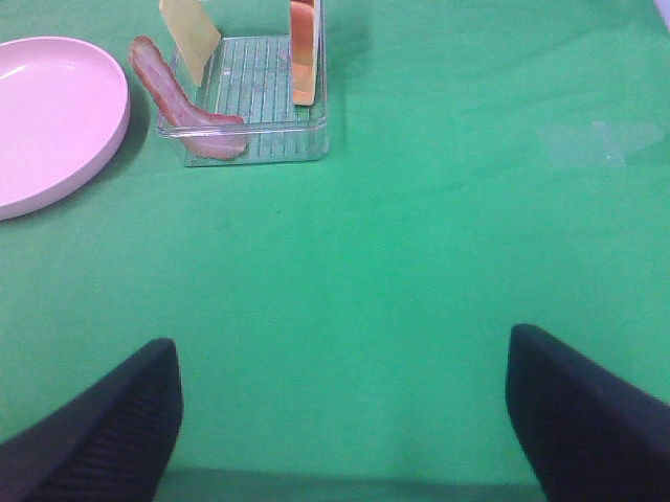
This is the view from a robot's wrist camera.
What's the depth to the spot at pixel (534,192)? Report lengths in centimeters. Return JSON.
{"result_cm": 40.5}
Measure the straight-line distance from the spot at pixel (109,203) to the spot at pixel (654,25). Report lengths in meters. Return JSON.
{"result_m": 0.525}
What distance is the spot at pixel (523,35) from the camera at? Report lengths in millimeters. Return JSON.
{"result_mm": 509}
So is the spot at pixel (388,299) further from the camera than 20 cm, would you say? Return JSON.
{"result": true}
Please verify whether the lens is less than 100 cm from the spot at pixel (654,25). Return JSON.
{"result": true}
